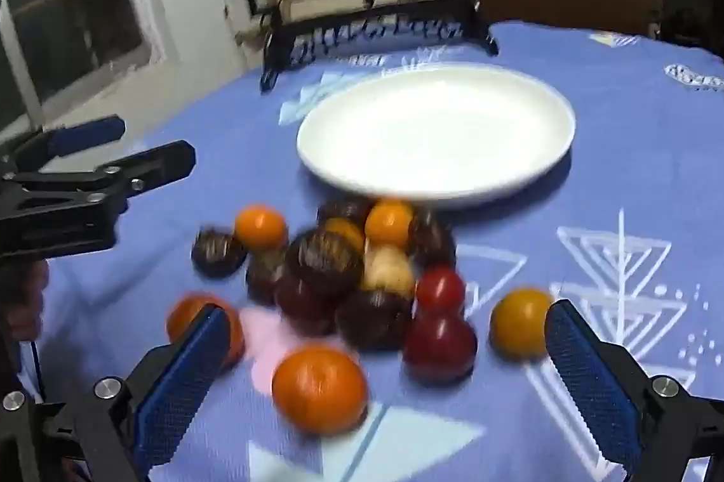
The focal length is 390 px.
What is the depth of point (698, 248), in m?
0.21
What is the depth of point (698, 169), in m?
0.28
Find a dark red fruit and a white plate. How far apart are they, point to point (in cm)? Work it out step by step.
Dark red fruit: pixel (442, 288), depth ≈ 20.8 cm
White plate: pixel (435, 134), depth ≈ 38.4 cm
Difference across the image ≈ 11.3 cm
Depth difference = 38.4 - 20.8 = 17.6 cm
Straight-line distance = √(difference across the image² + depth difference²) = √(11.3² + 17.6²) = 20.9 cm
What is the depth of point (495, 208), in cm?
28.9
